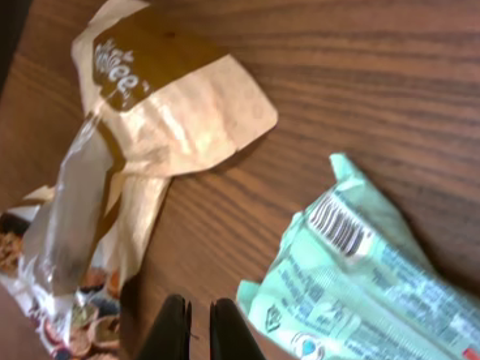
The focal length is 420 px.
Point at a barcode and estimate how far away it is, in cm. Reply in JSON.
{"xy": [337, 225], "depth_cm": 16.2}
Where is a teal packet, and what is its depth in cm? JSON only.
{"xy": [354, 304], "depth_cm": 15.3}
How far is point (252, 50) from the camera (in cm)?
22.5
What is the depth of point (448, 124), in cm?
16.2
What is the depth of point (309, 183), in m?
0.194
